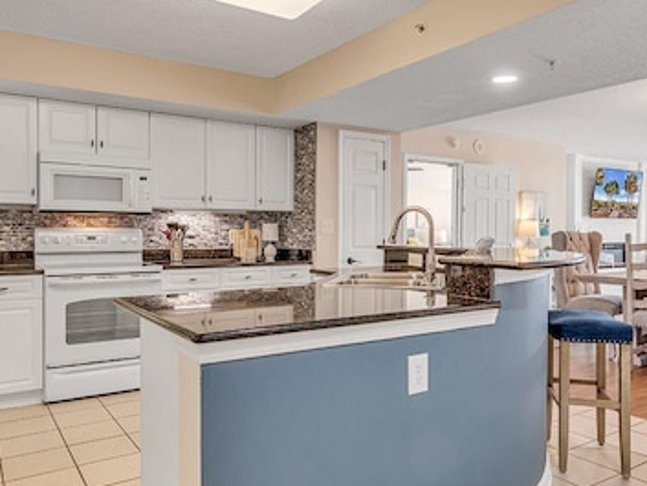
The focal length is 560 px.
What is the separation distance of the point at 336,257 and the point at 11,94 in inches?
108

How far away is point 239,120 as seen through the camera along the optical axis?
4.76 metres

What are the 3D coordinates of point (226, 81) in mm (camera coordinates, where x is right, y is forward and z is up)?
(-749, 4378, 1246)

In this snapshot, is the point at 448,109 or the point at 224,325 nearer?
the point at 224,325

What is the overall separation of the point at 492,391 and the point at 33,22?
3.29 meters

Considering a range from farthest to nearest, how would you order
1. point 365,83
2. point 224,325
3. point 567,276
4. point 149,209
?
point 567,276, point 149,209, point 365,83, point 224,325

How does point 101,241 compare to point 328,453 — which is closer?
point 328,453

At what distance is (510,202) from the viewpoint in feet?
23.4

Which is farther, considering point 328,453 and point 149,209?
point 149,209

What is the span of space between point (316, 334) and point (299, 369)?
111mm

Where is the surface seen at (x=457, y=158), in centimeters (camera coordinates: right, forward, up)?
(159, 667, 100)

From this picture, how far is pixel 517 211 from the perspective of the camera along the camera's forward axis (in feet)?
24.2

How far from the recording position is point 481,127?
258 inches

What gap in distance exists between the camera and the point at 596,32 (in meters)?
2.74

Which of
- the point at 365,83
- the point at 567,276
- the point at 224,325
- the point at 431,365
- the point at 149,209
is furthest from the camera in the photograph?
the point at 567,276

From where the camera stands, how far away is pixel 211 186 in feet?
15.5

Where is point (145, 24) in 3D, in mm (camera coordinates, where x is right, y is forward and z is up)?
(-1067, 3411, 1310)

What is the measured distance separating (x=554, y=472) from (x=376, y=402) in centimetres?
144

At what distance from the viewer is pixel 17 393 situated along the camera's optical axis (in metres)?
3.77

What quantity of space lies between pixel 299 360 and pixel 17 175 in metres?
3.19

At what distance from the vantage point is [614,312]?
197 inches

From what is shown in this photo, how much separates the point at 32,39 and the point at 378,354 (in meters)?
3.20

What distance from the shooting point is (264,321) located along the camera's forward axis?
5.30ft
